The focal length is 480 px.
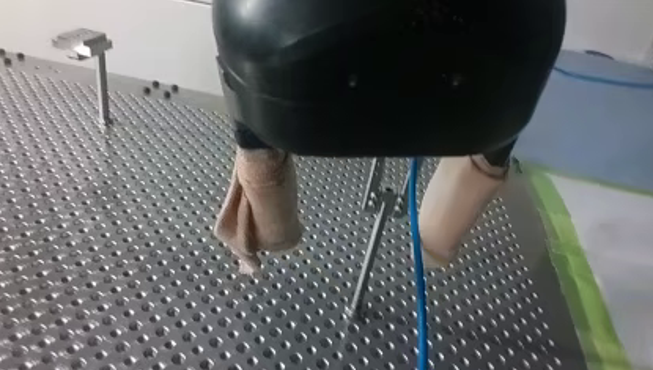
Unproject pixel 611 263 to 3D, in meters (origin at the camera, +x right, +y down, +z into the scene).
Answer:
(0.316, 0.087, 0.524)

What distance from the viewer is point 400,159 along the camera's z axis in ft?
2.17

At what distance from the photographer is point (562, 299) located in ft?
1.51

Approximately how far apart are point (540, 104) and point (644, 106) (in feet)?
0.80

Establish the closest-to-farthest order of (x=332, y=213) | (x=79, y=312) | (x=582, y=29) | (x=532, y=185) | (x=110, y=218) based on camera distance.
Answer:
(x=79, y=312) → (x=110, y=218) → (x=332, y=213) → (x=532, y=185) → (x=582, y=29)

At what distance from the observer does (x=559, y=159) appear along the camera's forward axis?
74.7 centimetres

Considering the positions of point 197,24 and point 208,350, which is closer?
point 208,350

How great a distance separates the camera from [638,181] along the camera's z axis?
0.73 metres

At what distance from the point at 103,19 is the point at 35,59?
1.392 feet

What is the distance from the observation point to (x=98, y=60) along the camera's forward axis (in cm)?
57.0

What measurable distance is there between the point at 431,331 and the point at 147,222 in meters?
0.28

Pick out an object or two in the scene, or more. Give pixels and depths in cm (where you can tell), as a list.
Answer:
- cable (416,257)
- clip-topped post (101,84): 58.7 cm

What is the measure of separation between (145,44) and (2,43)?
1.107 ft

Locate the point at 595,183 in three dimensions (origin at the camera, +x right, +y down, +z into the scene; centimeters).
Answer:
(39.5, -0.2, 69.9)

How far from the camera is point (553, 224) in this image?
0.58 metres

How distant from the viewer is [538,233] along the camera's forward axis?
1.830 ft

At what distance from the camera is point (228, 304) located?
38.9 centimetres

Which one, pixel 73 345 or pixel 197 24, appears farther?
pixel 197 24
